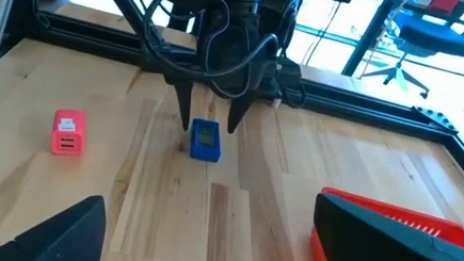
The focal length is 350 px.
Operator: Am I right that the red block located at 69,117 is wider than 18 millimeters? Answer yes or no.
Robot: Yes
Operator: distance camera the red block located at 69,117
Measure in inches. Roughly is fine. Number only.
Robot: 15
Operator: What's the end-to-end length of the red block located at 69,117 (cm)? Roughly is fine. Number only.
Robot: 5
